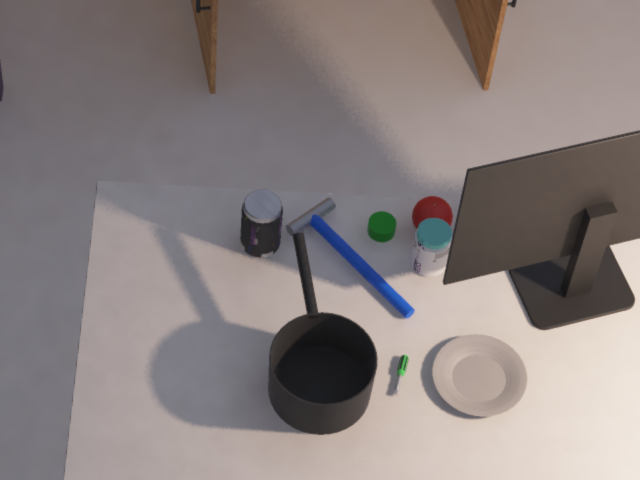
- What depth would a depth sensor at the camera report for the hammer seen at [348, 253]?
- 361 cm
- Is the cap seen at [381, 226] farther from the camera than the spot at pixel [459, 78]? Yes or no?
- no
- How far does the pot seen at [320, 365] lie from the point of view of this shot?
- 349 cm
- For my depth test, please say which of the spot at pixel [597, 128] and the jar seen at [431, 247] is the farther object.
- the spot at pixel [597, 128]
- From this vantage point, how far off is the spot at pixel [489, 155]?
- 475 cm
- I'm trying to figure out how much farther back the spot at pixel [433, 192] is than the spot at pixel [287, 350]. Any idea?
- 119 cm
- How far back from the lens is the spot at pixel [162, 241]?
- 363 cm
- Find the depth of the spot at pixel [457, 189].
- 468 cm
